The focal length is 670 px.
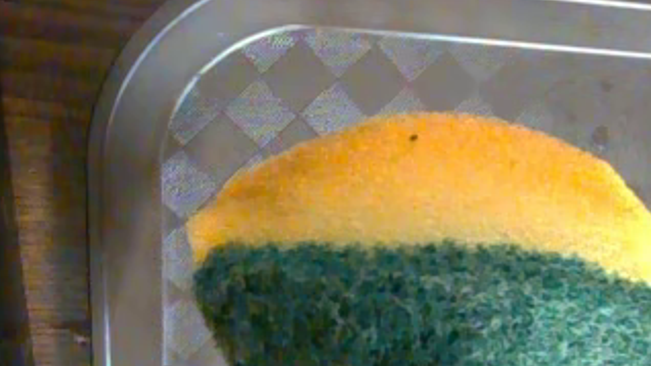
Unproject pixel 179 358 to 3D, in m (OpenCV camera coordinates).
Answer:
(-0.036, 0.044, 0.171)

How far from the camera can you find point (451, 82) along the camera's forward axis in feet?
0.546

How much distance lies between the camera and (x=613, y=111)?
172mm

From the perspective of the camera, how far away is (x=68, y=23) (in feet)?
0.515

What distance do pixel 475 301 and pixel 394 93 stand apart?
0.104 meters

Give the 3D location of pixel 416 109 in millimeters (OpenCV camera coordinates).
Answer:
(23, -19, 167)

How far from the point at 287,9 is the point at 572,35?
73 mm

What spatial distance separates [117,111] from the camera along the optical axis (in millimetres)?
157

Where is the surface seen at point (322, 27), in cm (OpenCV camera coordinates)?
(0.0, -3.7, 16.1)

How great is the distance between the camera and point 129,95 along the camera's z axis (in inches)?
6.19

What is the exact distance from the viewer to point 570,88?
17.0 cm

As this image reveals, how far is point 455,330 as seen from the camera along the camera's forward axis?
6.7 cm

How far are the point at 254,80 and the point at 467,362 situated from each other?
0.355 feet

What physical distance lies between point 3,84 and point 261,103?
2.19 inches

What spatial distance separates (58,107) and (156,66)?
24mm

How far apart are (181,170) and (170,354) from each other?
46 millimetres

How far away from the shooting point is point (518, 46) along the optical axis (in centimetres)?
16.7

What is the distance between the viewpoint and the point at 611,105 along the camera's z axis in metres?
0.172
